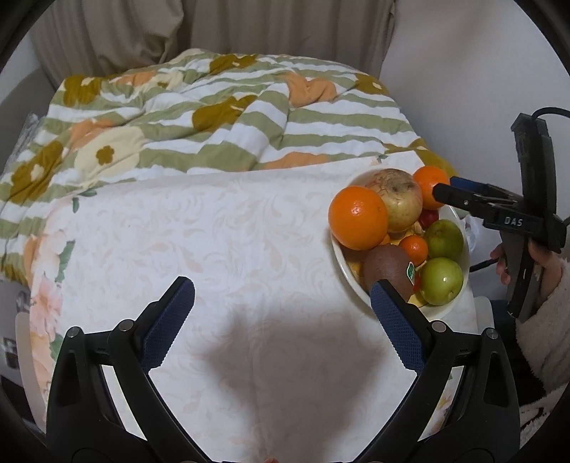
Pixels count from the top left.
The point at <182, 338> sits 17.5 centimeters from the camera.
In this image, the depth of the point at <451, 296> is roughly 17.0 centimeters.
The actual distance between the point at <197, 131> and the point at <400, 343> is close to 65.3 centimeters.
Of the two, the point at <400, 343> and the point at <197, 131>, the one nearest the camera is the point at <400, 343>.
Subtracting the depth of the point at <177, 323> from that of the point at <327, 154> gives 42.2 centimeters.
The range from the camera to the point at <224, 338> is 18.1 centimeters.
